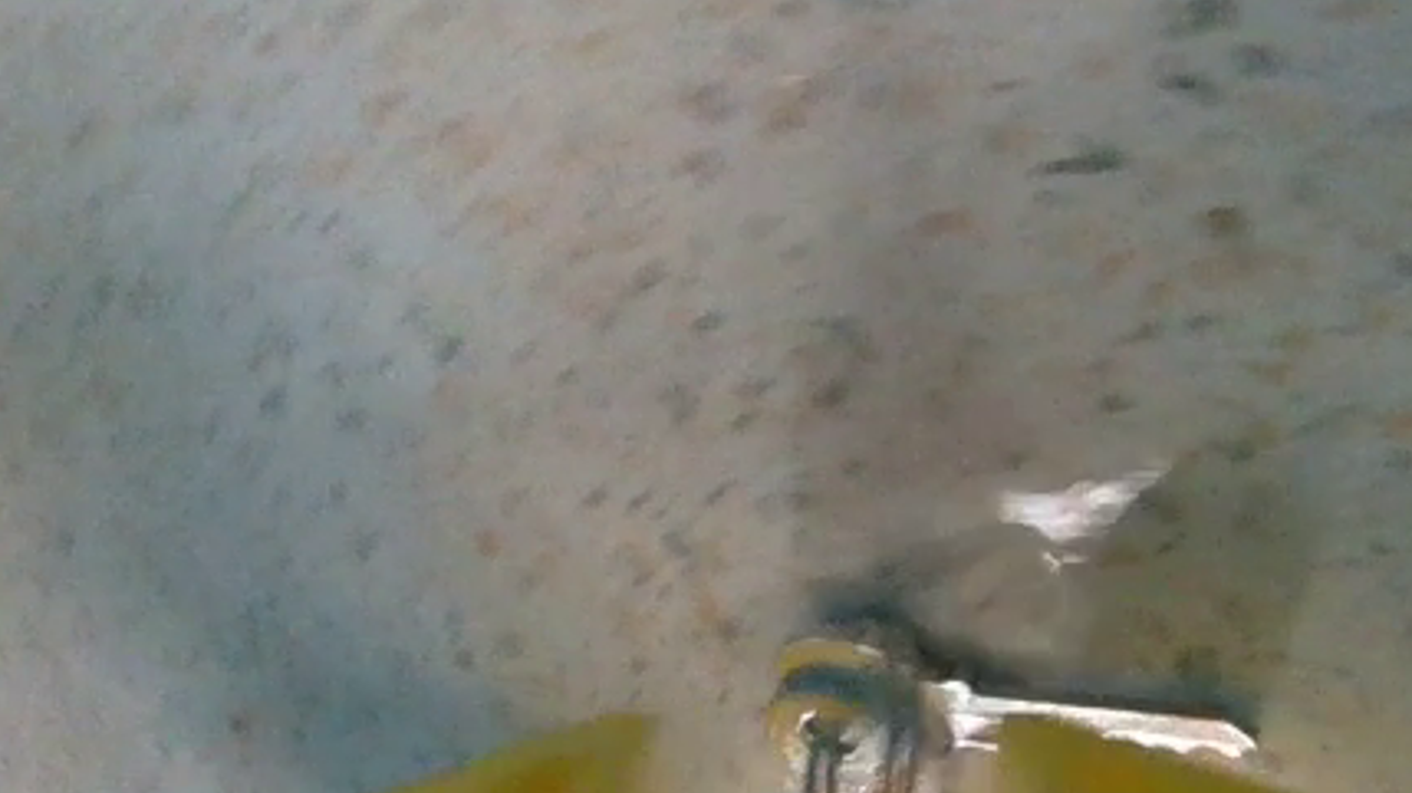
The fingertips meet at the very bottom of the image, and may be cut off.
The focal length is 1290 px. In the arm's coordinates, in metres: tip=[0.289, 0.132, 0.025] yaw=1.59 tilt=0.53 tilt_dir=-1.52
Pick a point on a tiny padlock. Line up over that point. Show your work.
Tiny padlock: pixel (850, 741)
Where the gripper would land: (911, 657)
Offset right in the image ≈ -0.004 m
Offset up in the image ≈ -0.009 m
Image right, in the arm's axes = (cos(yaw), sin(yaw)) = (cos(1.59), sin(1.59)) = (-0.019, 1.000)
Image up, in the arm's axes = (-sin(yaw), cos(yaw)) = (-1.000, -0.019)
Move = offset right · image right + offset up · image up = -0.004 · (-0.019, 1.000) + (-0.009) · (-1.000, -0.019) = (0.009, -0.004) m
Target = tip + move = (0.289, 0.132) + (0.009, -0.004) = (0.298, 0.128) m
Length of the move = √(0.009² + (-0.004)²) = 0.010 m
Lined up already (within 0.02 m)? 0.010 < 0.02, so yes
